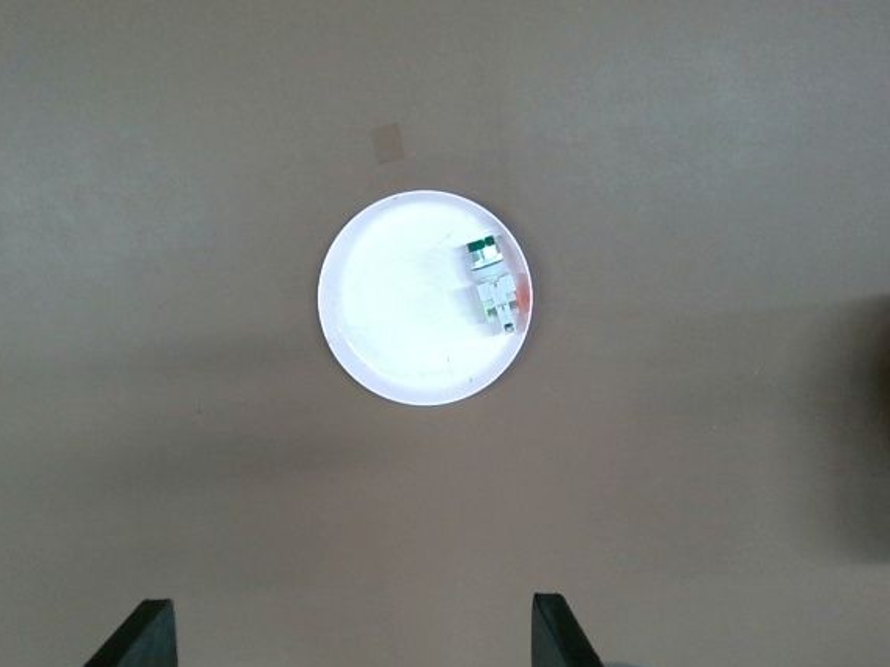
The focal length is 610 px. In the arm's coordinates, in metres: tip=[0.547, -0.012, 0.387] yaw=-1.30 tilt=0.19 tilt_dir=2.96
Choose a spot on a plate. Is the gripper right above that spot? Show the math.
Plate: at (407, 328)
Going straight down, the gripper lands at: (419, 338)
Gap right in the image ≈ -0.011 m
Gap up in the image ≈ 0.008 m
Image right, in the arm's axes = (cos(yaw), sin(yaw)) = (cos(-1.30), sin(-1.30)) = (0.267, -0.964)
Image up, in the arm's axes = (-sin(yaw), cos(yaw)) = (0.964, 0.267)
Move = gap right × image right + gap up × image up = -0.011 × (0.267, -0.964) + 0.008 × (0.964, 0.267) = (0.005, 0.013) m
Target = tip + move = (0.547, -0.012) + (0.005, 0.013) = (0.552, 0.001) m
Length of the move = √(0.005² + 0.013²) = 0.014 m
Lined up (within 0.02 m)? 0.014 < 0.02, so yes
